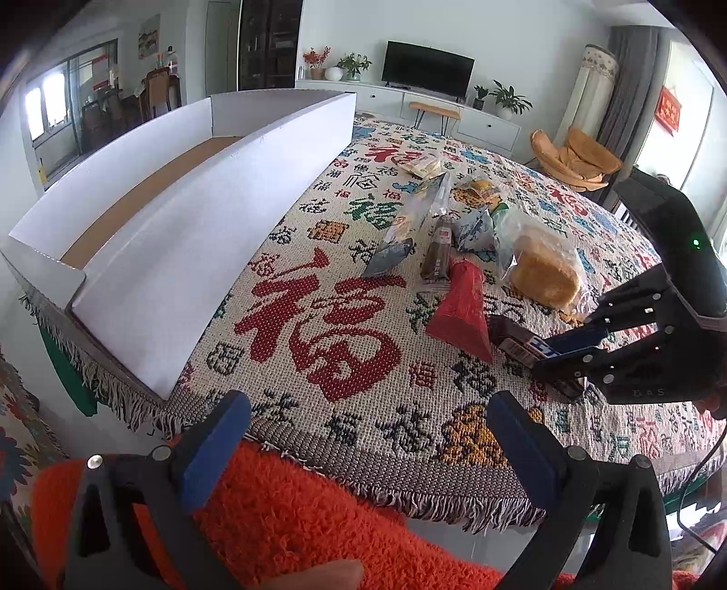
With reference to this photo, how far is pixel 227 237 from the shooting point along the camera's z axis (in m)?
0.18

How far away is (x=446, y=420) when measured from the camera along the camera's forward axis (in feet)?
0.53

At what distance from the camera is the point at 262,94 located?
1.180 ft

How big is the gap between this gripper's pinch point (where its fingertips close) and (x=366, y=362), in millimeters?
50

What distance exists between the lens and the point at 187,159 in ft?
1.16

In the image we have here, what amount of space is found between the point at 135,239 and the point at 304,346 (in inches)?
4.86

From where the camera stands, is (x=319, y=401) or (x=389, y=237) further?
(x=389, y=237)

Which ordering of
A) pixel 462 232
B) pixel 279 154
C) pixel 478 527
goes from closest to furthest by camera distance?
pixel 478 527 → pixel 279 154 → pixel 462 232

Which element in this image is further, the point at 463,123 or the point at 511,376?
the point at 463,123

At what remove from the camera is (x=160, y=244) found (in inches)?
4.36

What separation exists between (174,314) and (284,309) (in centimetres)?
8.1

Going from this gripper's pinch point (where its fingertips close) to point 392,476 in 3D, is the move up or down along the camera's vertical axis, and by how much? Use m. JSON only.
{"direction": "down", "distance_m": 0.057}

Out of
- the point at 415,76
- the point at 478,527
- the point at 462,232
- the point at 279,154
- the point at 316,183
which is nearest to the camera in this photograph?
the point at 478,527

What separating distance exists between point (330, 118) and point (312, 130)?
0.06 meters

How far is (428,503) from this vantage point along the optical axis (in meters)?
0.13

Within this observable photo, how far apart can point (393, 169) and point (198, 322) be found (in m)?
0.34

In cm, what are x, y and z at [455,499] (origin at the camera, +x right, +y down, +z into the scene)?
(5.1, 11.0, 13.2)

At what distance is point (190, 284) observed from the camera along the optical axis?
5.80 inches

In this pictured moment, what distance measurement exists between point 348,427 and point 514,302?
185 mm

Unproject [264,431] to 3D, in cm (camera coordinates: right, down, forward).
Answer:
(-5.8, 6.7, 13.9)

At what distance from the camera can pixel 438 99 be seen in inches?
80.02

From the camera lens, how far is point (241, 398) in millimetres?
98

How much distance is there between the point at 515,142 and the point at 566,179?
106.1 cm

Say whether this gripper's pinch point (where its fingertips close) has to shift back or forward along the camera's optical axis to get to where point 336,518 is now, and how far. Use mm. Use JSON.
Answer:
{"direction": "back", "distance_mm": 34}

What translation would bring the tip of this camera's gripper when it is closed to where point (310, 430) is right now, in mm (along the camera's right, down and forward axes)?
(-32, 32, 16)

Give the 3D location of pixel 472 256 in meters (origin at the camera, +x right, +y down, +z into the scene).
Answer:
(0.108, -0.057, 0.269)

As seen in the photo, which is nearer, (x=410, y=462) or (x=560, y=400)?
(x=410, y=462)
